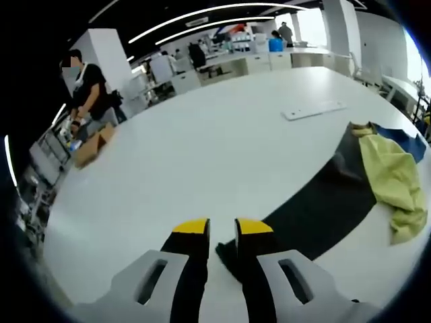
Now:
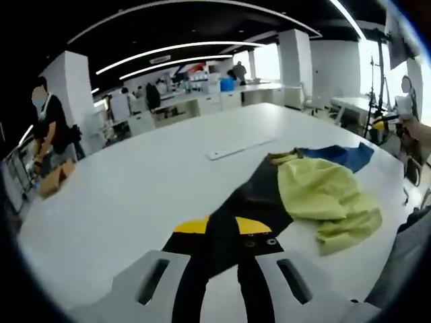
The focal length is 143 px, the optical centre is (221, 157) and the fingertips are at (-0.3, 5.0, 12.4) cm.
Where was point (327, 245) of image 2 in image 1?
[397, 234]
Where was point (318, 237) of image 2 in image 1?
[392, 225]
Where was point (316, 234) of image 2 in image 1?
[391, 221]
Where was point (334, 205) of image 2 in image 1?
[406, 195]
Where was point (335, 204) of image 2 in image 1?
[407, 194]
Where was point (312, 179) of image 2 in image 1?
[391, 161]
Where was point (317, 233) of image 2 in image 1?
[391, 221]
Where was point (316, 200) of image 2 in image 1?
[394, 186]
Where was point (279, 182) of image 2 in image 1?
[363, 158]
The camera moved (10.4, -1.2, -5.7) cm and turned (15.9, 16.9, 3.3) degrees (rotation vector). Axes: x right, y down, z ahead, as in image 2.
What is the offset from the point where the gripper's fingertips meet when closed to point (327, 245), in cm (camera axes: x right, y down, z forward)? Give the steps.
Same point in image 1: (397, 234)
Lens distortion: too large to triangulate
Estimated depth ≈ 16.5 cm
Right of the camera ≈ 19.1 cm
Down from the camera ≈ 15.6 cm
Offset = (right, down, depth) - fingertips = (19.1, 15.6, 16.5) - (-0.3, 5.0, 12.4) = (19.4, 10.6, 4.1) cm
Between the fingers? no
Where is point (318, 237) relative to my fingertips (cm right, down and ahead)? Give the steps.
Same point in image 1: (392, 225)
Lens distortion: too large to triangulate
Estimated depth ≈ 18.4 cm
Right of the camera ≈ 17.7 cm
Down from the camera ≈ 14.4 cm
Offset = (right, down, depth) - fingertips = (17.7, 14.4, 18.4) - (-0.3, 5.0, 12.4) = (18.0, 9.4, 6.0) cm
Between the fingers? no
